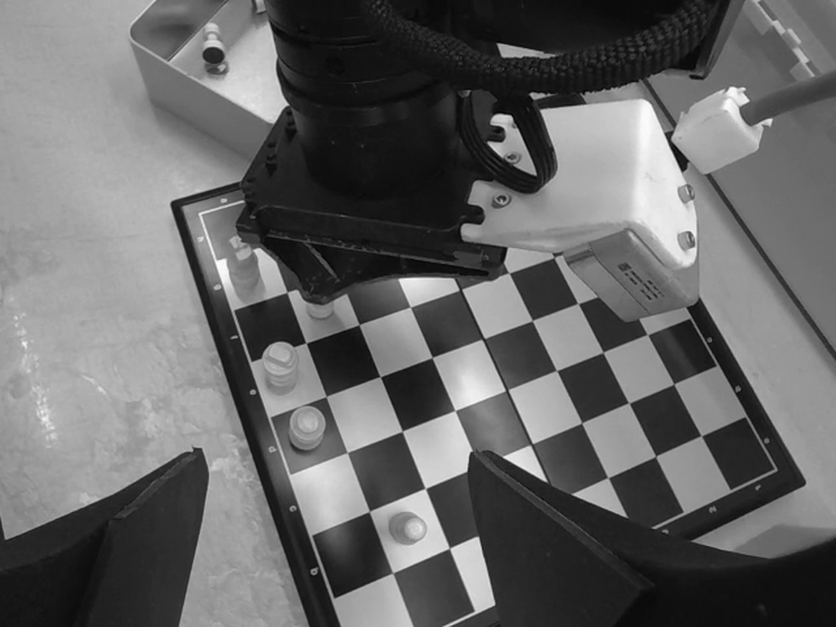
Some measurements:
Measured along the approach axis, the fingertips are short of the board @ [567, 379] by 5.1 inches.
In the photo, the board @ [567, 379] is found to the right of the gripper.
